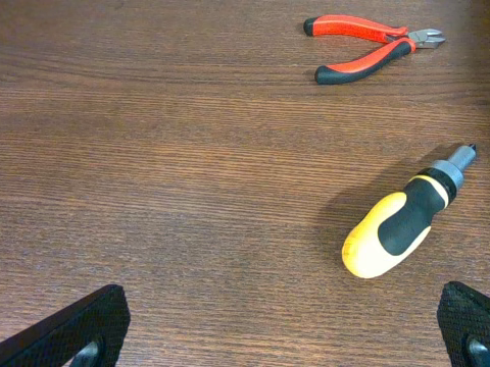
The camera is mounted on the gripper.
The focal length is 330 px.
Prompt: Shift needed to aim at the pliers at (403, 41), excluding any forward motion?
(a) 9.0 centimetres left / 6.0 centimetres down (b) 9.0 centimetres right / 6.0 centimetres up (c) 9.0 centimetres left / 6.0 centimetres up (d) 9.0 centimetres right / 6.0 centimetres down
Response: b

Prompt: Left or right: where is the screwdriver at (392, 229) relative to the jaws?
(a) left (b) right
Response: b

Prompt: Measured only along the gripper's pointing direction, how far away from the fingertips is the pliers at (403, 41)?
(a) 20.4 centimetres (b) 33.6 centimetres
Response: a

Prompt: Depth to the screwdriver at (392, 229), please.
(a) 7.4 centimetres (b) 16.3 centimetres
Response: b

